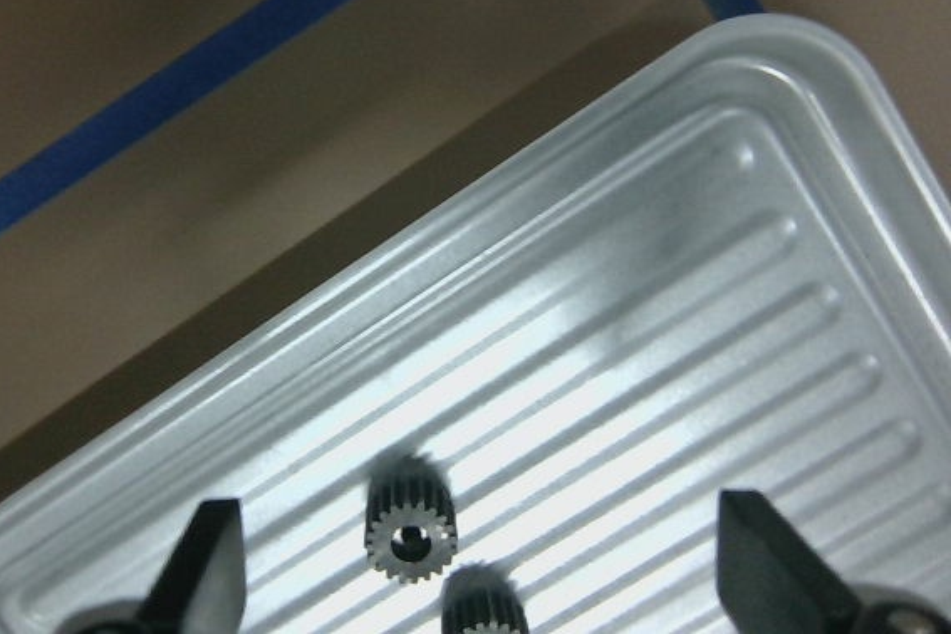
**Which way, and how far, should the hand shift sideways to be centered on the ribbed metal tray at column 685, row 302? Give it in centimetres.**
right 4.9 centimetres

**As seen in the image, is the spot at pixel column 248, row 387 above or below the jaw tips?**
above

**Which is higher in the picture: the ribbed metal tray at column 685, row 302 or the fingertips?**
the ribbed metal tray at column 685, row 302

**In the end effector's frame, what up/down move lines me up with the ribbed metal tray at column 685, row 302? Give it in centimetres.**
up 4.1 centimetres

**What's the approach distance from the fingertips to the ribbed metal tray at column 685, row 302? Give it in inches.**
0.9 inches

